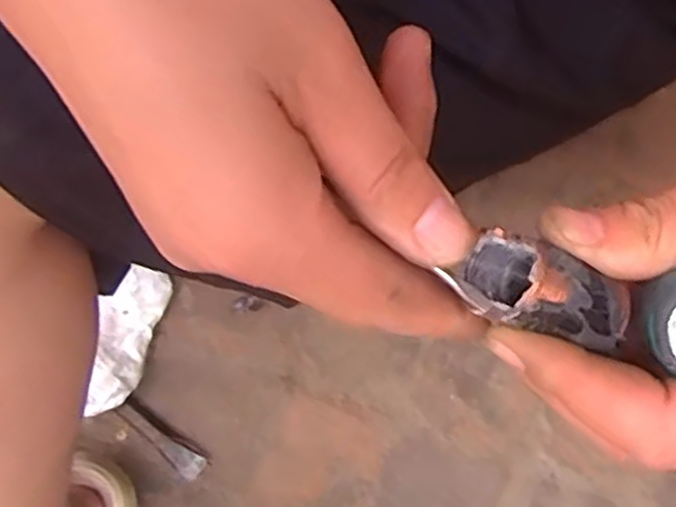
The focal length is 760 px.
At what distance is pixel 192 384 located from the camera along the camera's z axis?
0.69m

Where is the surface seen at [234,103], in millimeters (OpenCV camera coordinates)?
(-21, -30, 153)

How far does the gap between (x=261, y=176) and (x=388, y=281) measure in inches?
1.65

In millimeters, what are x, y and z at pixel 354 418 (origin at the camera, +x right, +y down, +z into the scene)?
(15, 151, 700)

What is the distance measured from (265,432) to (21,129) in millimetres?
469

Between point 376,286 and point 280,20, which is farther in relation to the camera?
point 376,286

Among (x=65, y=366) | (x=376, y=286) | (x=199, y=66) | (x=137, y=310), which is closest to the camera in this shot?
(x=199, y=66)

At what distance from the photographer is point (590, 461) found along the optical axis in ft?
2.30

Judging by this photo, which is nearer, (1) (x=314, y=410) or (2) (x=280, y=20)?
(2) (x=280, y=20)

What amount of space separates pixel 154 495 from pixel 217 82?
587mm

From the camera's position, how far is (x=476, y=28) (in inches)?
12.44

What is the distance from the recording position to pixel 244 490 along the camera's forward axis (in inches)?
26.43

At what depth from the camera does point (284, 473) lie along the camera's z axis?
2.225 feet

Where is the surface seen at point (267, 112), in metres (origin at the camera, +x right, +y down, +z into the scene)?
(-0.014, -0.029, 0.156)

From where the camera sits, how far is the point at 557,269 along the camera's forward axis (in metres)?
0.18

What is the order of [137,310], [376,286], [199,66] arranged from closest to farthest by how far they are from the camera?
[199,66], [376,286], [137,310]

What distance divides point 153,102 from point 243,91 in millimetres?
17

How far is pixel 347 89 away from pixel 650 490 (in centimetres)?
65.4

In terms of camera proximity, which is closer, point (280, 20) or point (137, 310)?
point (280, 20)

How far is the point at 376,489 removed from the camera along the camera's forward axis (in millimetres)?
684

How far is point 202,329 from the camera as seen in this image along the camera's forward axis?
0.70 m

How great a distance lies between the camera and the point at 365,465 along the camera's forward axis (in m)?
0.69

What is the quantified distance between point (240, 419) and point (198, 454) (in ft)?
0.16
